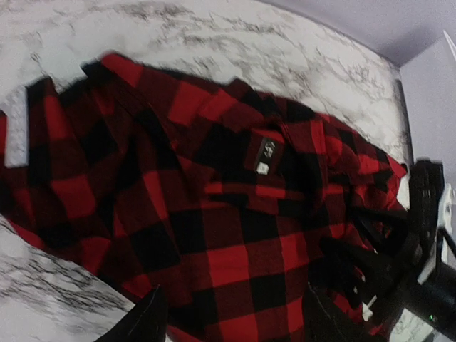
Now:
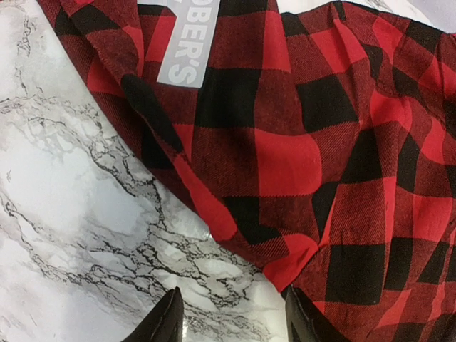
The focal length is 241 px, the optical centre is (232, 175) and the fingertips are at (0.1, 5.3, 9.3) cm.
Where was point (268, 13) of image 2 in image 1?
[47, 99]
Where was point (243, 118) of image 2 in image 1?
[45, 175]
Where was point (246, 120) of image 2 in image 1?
[47, 176]
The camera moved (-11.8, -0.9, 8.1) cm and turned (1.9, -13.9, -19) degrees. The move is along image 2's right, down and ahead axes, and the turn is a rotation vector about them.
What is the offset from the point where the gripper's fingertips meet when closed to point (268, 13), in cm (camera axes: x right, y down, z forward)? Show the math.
Same point in image 1: (47, 99)
Lens distortion: too large to triangulate
Depth ≈ 12.6 cm
Right of the camera ≈ 2.3 cm
Down from the camera ≈ -10.2 cm
Offset = (right, down, depth) − fingertips = (2.3, -10.2, 12.6) − (0.1, 5.3, 9.3) = (2.2, -15.5, 3.3) cm
Is that point where the fingertips would close? no
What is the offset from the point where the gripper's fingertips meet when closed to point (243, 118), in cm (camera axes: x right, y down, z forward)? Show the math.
Same point in image 1: (45, 175)
Lens distortion: too large to triangulate
Depth ≈ 12.6 cm
Right of the camera = (x − centre x) × depth ÷ focal length = (243 − 232) × 12.6 ÷ 241 = 0.6 cm
Down from the camera = (y − centre y) × depth ÷ focal length = (118 − 175) × 12.6 ÷ 241 = -3.0 cm
Offset = (right, down, depth) − fingertips = (0.6, -3.0, 12.6) − (0.1, 5.3, 9.3) = (0.5, -8.3, 3.3) cm
Is that point where the fingertips would close? no
